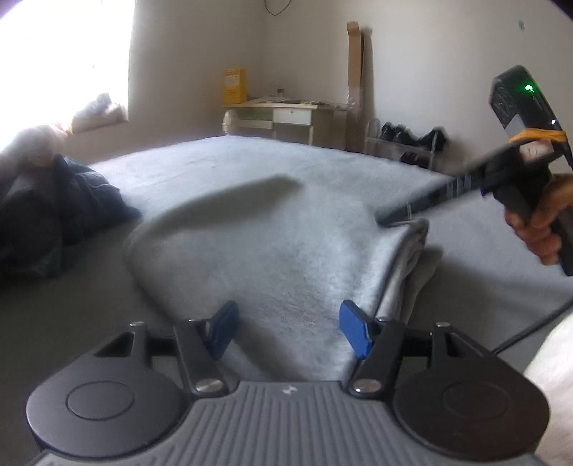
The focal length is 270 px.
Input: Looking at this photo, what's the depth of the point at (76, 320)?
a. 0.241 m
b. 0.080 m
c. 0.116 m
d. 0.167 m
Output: d
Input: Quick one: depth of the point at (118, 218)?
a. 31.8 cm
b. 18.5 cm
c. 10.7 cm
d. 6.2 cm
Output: a
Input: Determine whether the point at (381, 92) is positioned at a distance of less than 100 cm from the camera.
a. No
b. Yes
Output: a
